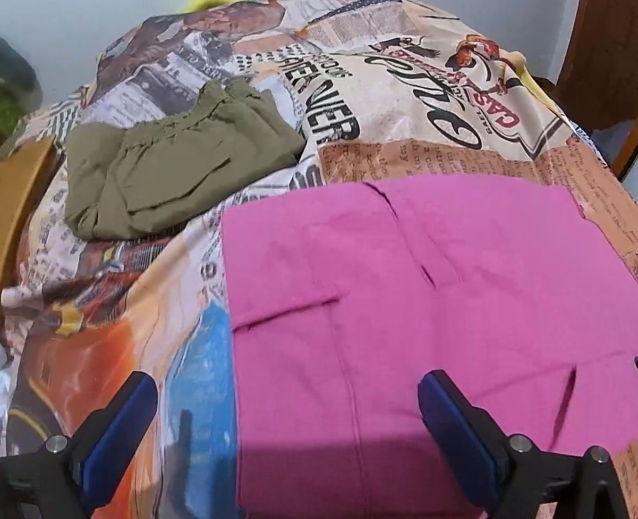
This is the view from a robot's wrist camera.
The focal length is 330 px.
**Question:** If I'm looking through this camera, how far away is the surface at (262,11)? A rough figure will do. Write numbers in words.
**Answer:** five hundred twenty-four millimetres

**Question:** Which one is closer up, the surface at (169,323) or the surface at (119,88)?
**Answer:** the surface at (169,323)

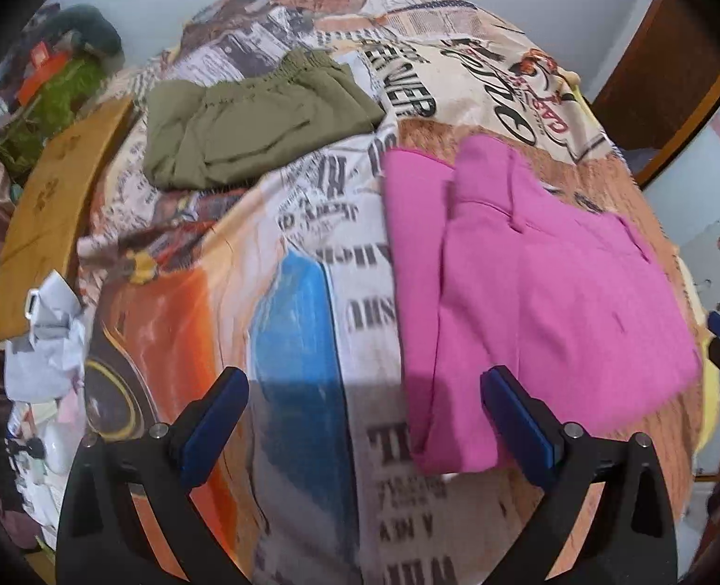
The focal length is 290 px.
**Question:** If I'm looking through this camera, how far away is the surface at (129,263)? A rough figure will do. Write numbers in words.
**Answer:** two hundred four millimetres

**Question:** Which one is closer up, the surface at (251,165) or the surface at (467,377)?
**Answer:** the surface at (467,377)

